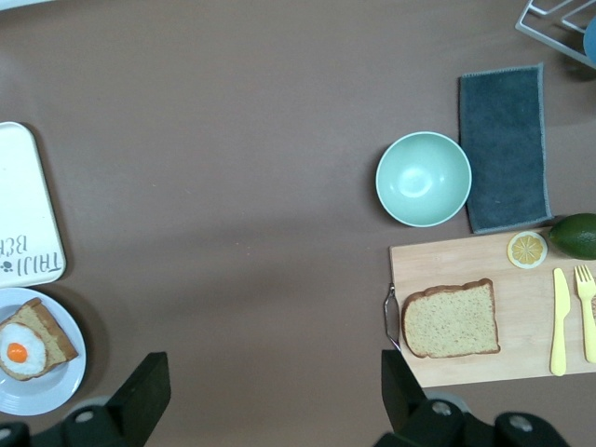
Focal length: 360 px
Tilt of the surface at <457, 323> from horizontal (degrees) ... 6
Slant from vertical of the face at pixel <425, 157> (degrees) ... 61
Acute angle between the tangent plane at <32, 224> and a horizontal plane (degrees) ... 1
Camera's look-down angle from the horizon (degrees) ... 83
